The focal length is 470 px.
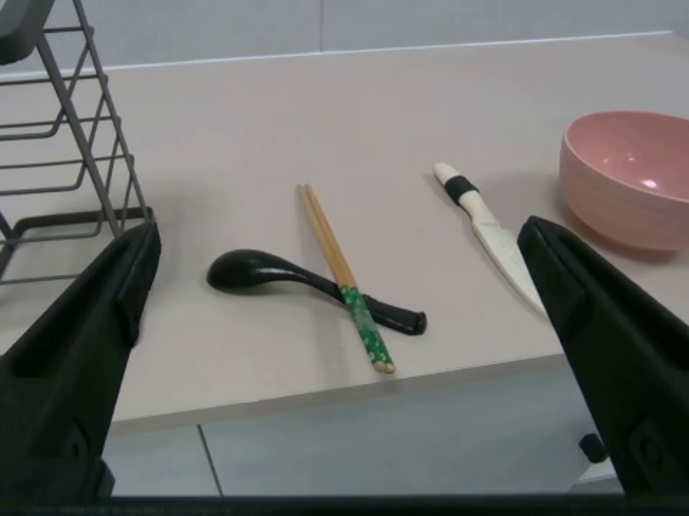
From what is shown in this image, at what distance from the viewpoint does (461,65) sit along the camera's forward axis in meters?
0.737

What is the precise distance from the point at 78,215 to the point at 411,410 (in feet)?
1.074

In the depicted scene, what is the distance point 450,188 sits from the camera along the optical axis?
45.4cm

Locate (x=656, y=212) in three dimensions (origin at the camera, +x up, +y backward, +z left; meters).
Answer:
(0.032, -0.347, -0.218)

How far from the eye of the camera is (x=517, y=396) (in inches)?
14.57

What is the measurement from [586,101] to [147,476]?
66.8 centimetres

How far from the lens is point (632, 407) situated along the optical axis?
88 millimetres

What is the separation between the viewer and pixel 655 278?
1.260 feet

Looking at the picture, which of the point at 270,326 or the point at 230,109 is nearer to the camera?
the point at 270,326

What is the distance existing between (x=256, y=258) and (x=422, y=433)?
193 millimetres

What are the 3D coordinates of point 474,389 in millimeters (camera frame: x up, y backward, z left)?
(-95, -346, -92)

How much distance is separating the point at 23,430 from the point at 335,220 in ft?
1.213

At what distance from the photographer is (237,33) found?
0.714m

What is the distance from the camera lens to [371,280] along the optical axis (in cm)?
37.0

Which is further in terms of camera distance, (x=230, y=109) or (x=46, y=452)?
(x=230, y=109)

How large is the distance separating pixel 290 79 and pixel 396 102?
165 mm

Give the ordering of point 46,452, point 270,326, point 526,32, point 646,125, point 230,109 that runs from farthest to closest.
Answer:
point 526,32
point 230,109
point 646,125
point 270,326
point 46,452

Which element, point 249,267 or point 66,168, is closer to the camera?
point 249,267

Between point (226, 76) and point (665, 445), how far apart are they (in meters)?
0.710

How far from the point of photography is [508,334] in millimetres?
335

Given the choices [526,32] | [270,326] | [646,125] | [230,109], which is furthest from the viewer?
[526,32]

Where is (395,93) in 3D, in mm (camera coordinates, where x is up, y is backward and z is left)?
(222, -648, -67)

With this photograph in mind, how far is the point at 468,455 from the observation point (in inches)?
16.96
